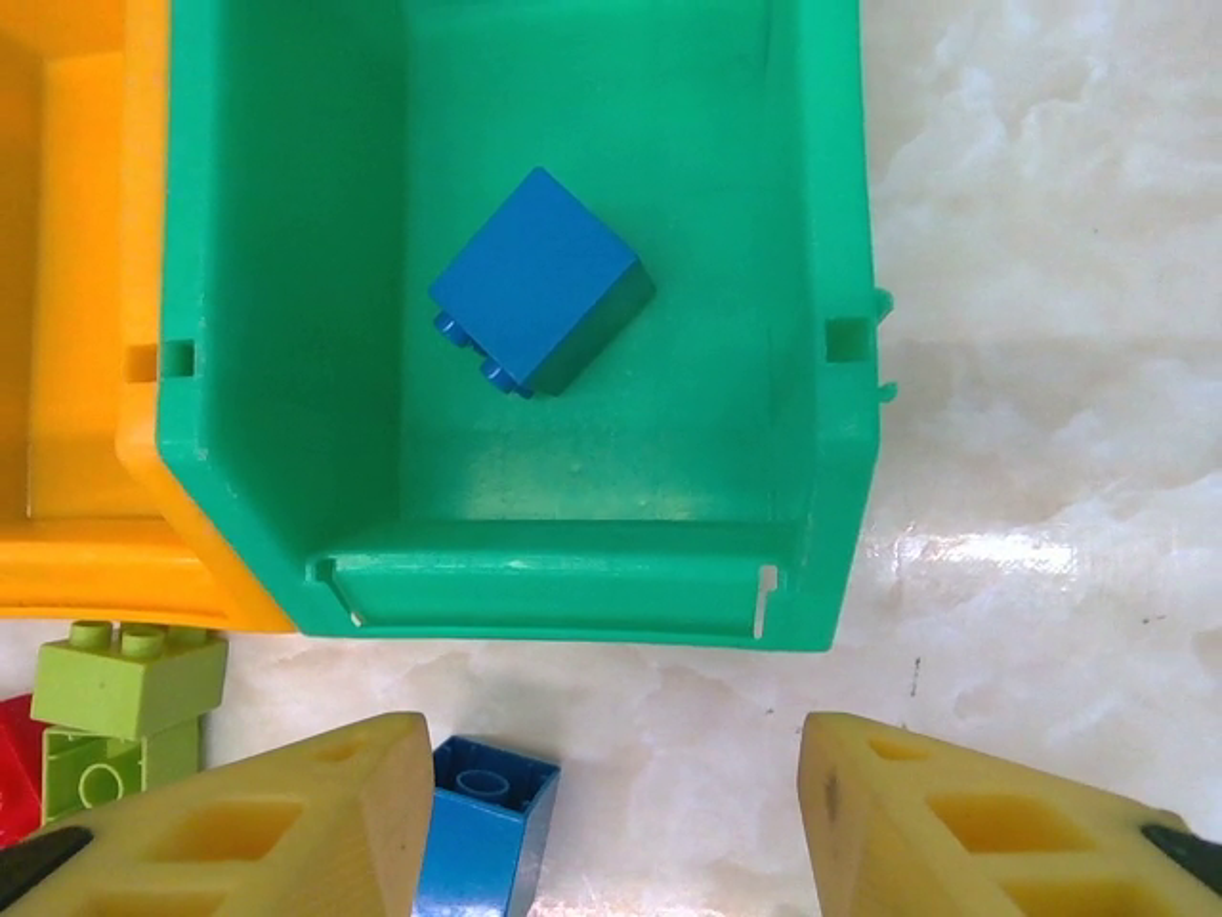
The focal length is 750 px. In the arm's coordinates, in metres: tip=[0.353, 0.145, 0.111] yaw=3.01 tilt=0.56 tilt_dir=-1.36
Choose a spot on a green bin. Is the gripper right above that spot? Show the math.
Green bin: at (573, 591)
Going straight down, the gripper lands at: (679, 653)
Error right in the picture ≈ -0.021 m
Error up in the picture ≈ 0.014 m
Picture right, in the arm's axes = (cos(yaw), sin(yaw)) = (cos(3.01), sin(3.01)) = (-0.991, 0.131)
Picture up, in the arm's axes = (-sin(yaw), cos(yaw)) = (-0.131, -0.991)
Move = error right × picture right + error up × picture up = -0.021 × (-0.991, 0.131) + 0.014 × (-0.131, -0.991) = (0.019, -0.017) m
Goal = tip + move = (0.353, 0.145) + (0.019, -0.017) = (0.372, 0.128) m
Length of the move = √(0.019² + (-0.017)²) = 0.025 m
Lined up (within 0.02 m)? 0.025 ≥ 0.02, so no
